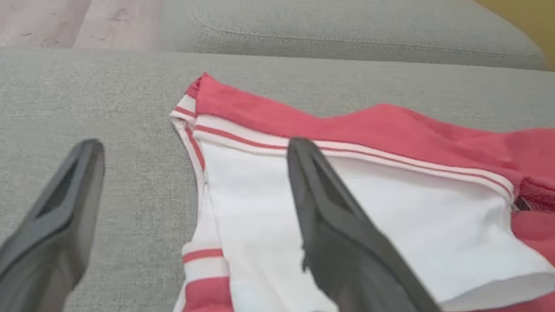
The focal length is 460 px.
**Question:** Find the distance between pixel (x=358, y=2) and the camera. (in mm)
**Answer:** 693

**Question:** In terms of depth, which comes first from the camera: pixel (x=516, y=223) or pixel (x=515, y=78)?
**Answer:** pixel (x=516, y=223)

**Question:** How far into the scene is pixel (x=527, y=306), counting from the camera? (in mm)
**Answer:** 206

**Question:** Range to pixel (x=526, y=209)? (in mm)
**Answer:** 260

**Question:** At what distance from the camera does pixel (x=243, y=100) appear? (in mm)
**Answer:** 276

